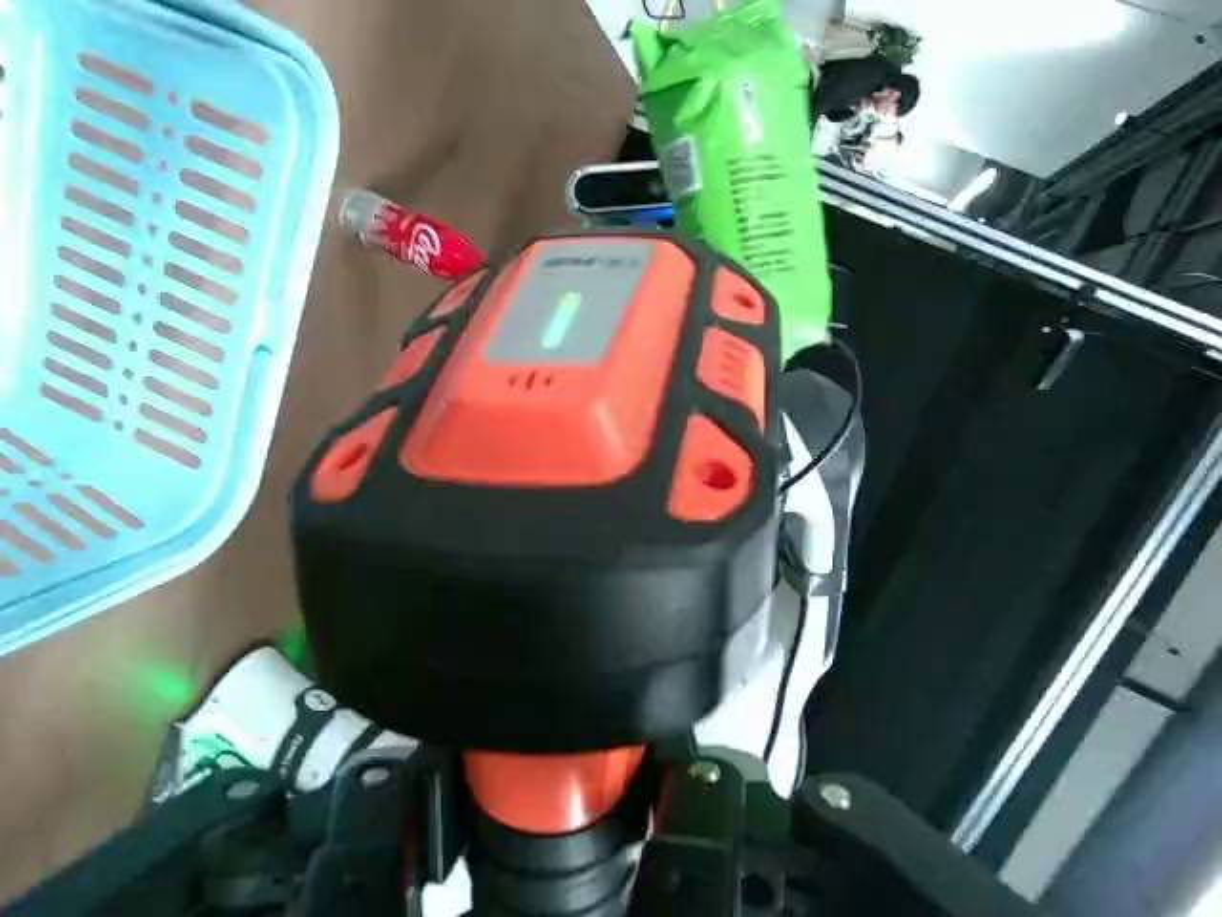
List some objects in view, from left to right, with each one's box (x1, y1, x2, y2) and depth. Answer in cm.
light blue plastic basket: [0, 0, 338, 653]; 43.1 cm
red Coca-Cola bottle: [340, 189, 485, 279]; 73.0 cm
green plastic package: [630, 0, 831, 357]; 31.8 cm

